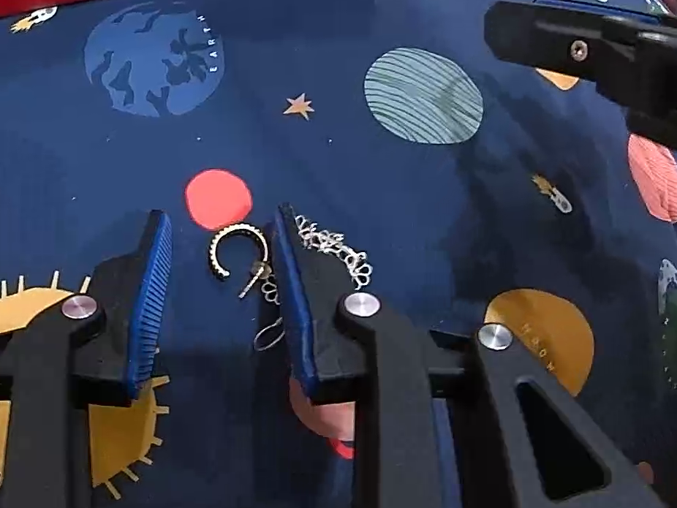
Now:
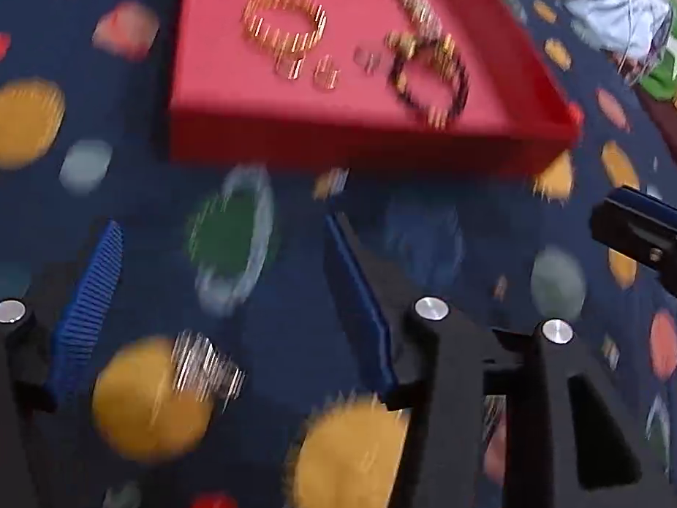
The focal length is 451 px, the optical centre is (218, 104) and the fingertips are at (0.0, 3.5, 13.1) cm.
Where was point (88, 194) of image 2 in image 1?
out of view
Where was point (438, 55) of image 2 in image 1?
out of view
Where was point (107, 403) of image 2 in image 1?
out of view
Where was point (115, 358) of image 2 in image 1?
out of view
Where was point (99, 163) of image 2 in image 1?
out of view
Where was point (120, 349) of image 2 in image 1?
out of view
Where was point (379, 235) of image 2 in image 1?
[85, 57]
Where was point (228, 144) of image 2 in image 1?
out of view
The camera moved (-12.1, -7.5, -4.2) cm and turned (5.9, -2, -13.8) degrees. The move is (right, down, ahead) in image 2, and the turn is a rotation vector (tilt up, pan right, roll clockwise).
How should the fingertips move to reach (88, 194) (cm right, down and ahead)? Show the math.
Match in image 1: out of view, so can't triangulate
Estimated depth ≈ 20.6 cm
Right of the camera ≈ -6.2 cm
Down from the camera ≈ 4.3 cm
Offset = (right, down, depth) − fingertips = (-6.2, 4.3, 20.6) − (0.0, 3.5, 13.1) = (-6.2, 0.8, 7.5) cm
Would the fingertips close on that exact spot? no
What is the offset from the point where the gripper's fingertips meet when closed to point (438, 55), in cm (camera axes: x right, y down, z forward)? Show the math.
Match in image 1: out of view, so can't triangulate
Estimated depth ≈ 28.7 cm
Right of the camera ≈ 15.4 cm
Down from the camera ≈ -3.4 cm
Offset = (right, down, depth) − fingertips = (15.4, -3.4, 28.7) − (0.0, 3.5, 13.1) = (15.4, -6.9, 15.6) cm
Would the fingertips close on that exact spot? no
